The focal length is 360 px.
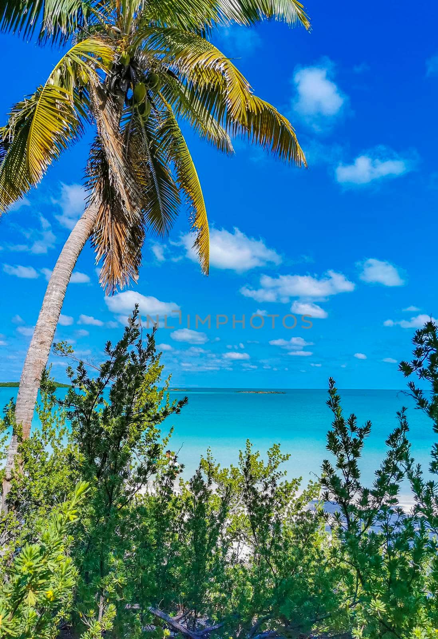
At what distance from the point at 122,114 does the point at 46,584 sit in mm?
6486

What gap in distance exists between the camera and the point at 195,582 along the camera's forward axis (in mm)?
2863

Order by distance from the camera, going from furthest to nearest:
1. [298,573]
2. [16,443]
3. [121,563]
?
[16,443]
[298,573]
[121,563]

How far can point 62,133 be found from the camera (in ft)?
15.5

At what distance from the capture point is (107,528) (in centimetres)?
213

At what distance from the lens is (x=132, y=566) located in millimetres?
2482

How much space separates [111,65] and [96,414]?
540cm

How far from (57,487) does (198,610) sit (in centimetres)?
204

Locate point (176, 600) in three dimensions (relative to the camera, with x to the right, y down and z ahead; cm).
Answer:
(-35, 229, 292)

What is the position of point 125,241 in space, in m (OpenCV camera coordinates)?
(-1.53, -1.27, 5.82)

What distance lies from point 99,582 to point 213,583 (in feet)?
4.62

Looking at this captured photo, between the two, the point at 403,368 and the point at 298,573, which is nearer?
the point at 403,368

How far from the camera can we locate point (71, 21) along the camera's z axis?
226 inches

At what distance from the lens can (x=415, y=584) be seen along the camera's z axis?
1729 millimetres

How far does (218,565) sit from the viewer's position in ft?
10.1

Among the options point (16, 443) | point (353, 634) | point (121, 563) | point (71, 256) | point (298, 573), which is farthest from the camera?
point (71, 256)

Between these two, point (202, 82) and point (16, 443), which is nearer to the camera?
point (16, 443)

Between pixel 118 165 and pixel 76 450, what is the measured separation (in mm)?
3803

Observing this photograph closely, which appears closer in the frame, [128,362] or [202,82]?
[128,362]

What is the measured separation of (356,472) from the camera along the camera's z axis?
211cm

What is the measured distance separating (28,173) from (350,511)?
5.04 meters

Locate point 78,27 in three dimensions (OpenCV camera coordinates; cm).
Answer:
(-229, -476, 582)

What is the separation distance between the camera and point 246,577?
2.81m
